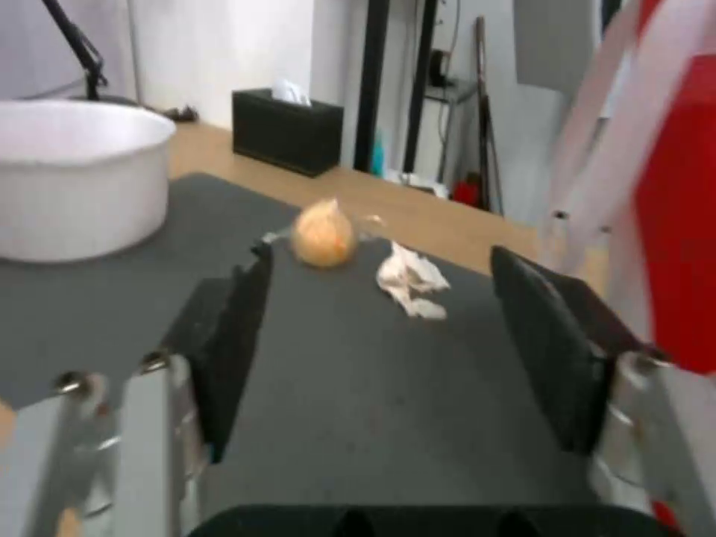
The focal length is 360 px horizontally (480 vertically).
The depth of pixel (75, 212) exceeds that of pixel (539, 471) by 3.7 inches.
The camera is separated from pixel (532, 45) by 63.4 inches.
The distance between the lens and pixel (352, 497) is 9.4 inches.
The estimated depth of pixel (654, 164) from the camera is 6.5 inches.
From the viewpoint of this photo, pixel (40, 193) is 13.7 inches away.
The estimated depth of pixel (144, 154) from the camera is 15.5 inches.
